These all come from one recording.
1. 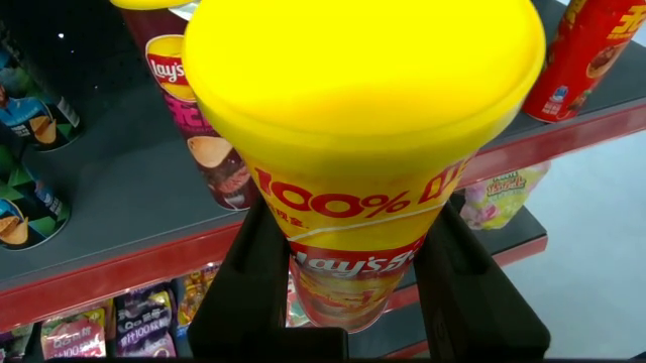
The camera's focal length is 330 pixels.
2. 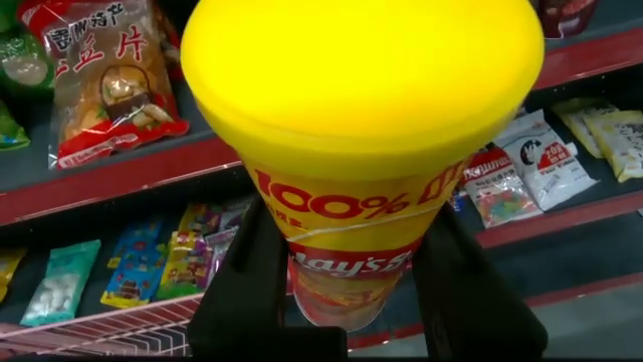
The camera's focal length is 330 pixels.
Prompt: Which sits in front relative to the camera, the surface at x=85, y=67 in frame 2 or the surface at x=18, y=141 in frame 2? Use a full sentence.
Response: Between the surface at x=85, y=67 in frame 2 and the surface at x=18, y=141 in frame 2, the one more in the foreground is the surface at x=85, y=67 in frame 2.

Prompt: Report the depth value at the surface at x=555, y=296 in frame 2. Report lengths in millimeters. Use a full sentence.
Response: The surface at x=555, y=296 in frame 2 appears at a camera distance of 949 millimetres.

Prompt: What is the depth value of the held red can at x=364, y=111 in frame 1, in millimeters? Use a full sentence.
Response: From the lens, the held red can at x=364, y=111 in frame 1 is about 47 millimetres away.

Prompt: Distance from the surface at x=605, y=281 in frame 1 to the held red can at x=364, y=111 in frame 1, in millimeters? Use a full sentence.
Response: Taking depth into account, the held red can at x=364, y=111 in frame 1 and the surface at x=605, y=281 in frame 1 are 1652 millimetres apart.

